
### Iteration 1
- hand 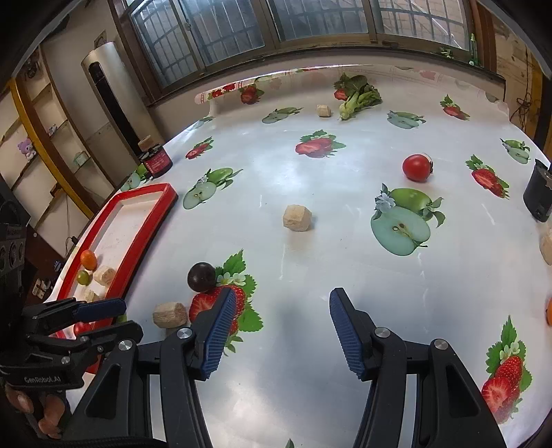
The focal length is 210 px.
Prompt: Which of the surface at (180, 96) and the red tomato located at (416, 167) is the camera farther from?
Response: the surface at (180, 96)


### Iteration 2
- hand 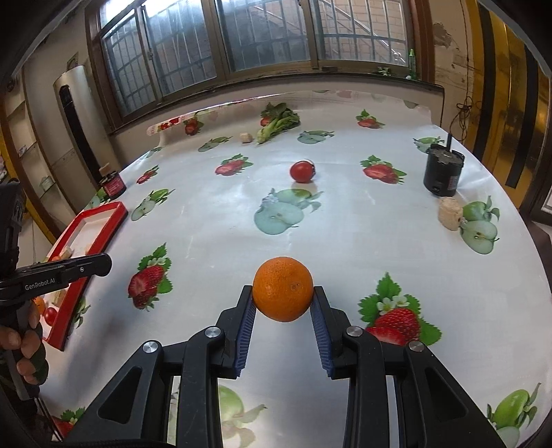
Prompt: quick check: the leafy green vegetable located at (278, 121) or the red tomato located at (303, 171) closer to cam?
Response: the red tomato

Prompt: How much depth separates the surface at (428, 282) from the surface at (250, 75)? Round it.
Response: 0.93 metres

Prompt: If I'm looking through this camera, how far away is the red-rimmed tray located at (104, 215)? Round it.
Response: 0.34 metres

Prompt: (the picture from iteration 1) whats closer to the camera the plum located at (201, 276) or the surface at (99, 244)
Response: the plum located at (201, 276)

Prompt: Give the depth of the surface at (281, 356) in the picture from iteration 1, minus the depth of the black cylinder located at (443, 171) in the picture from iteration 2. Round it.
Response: -0.08 metres


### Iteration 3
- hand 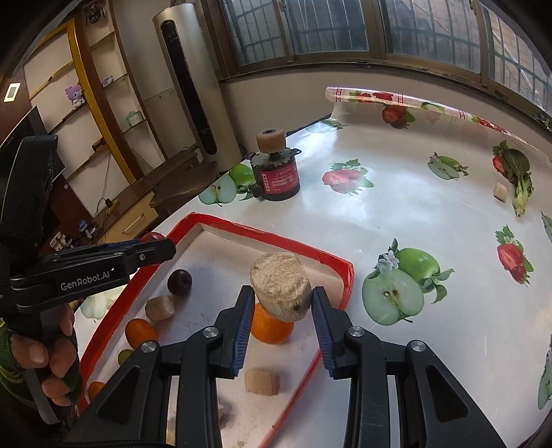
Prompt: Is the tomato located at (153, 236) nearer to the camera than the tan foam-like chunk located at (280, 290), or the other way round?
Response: the tan foam-like chunk

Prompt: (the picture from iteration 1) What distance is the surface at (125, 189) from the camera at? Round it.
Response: 0.39 metres

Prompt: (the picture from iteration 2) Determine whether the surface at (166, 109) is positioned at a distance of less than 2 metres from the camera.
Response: yes

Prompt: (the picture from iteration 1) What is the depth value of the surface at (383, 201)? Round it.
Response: 0.20 metres

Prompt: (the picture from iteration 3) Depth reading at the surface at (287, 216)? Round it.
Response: 0.26 metres

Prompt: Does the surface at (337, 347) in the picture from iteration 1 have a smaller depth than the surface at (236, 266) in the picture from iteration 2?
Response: yes

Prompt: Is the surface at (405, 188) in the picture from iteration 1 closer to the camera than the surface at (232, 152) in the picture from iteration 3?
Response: yes

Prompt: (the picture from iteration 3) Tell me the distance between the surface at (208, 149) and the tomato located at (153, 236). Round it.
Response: 1.78 metres

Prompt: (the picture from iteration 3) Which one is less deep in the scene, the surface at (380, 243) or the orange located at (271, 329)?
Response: the orange located at (271, 329)

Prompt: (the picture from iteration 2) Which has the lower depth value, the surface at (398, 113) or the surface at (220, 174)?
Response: the surface at (220, 174)

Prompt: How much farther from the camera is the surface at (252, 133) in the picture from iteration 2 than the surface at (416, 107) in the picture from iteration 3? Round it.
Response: 0.24 metres

